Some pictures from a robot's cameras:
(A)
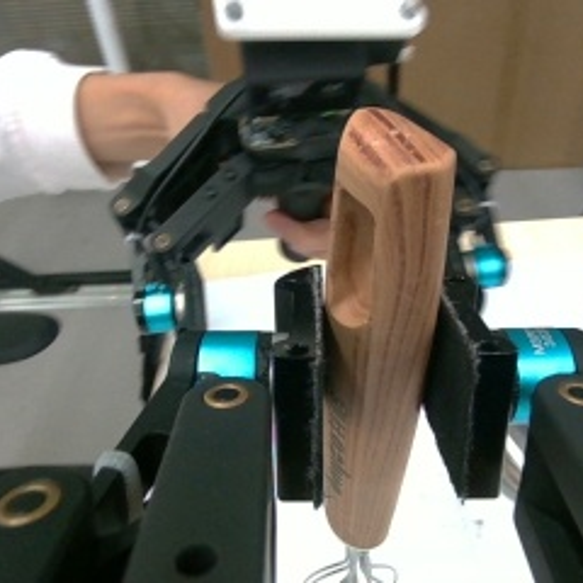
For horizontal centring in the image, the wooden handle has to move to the left.
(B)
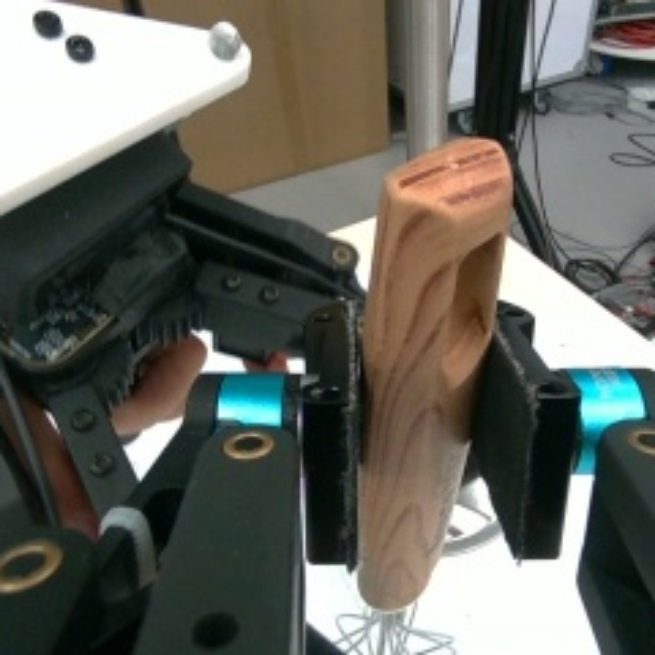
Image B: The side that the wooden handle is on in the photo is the right.
